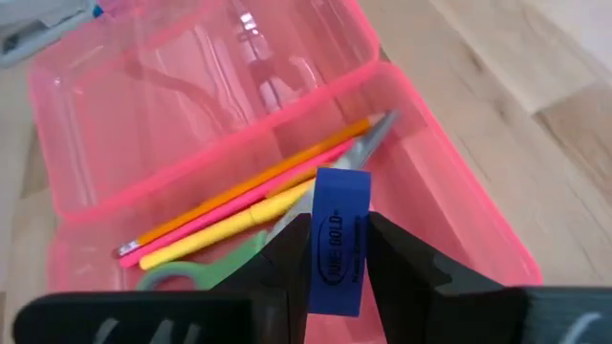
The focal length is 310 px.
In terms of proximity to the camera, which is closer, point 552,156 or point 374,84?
point 552,156

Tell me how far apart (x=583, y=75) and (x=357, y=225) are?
15.5 centimetres

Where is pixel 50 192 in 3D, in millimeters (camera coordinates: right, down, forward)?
(-198, 16, 230)

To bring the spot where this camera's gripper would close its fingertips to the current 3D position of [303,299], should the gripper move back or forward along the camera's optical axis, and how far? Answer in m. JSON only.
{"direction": "back", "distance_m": 0.030}

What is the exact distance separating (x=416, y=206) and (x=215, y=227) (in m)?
0.109

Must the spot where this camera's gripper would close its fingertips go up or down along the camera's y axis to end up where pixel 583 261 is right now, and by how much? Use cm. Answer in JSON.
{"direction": "down", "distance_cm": 2.0}

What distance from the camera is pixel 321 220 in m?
0.096

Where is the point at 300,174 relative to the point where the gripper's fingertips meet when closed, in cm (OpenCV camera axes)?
(-1.7, -1.7, 6.4)

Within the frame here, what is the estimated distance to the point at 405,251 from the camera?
0.242 ft

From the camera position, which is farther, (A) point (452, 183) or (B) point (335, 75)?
(B) point (335, 75)

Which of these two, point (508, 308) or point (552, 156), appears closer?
point (508, 308)

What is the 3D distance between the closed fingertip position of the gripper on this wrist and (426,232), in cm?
6.4

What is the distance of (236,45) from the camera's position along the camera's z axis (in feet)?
0.762

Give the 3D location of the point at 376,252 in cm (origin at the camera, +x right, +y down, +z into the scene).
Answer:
(1.8, 2.3, 8.8)

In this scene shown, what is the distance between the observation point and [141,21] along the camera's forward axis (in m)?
0.276

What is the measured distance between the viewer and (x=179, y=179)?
0.203 metres

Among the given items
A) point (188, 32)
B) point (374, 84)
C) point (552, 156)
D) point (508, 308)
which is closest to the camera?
point (508, 308)

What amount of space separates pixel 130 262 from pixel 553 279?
0.218 meters

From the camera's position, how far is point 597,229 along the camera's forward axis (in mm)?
133

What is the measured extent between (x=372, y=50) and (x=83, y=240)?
230mm

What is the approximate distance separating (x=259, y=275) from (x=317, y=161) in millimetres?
115

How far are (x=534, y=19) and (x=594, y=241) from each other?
0.125 meters

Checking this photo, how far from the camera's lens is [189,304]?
3.4 cm

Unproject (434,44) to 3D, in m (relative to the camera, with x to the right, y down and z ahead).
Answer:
(0.075, -0.078, 0.188)

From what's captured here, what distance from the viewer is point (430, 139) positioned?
16.8 centimetres

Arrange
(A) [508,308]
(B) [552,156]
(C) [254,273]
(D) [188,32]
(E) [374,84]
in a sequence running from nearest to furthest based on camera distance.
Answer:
1. (A) [508,308]
2. (C) [254,273]
3. (B) [552,156]
4. (E) [374,84]
5. (D) [188,32]

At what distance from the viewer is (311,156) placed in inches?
6.94
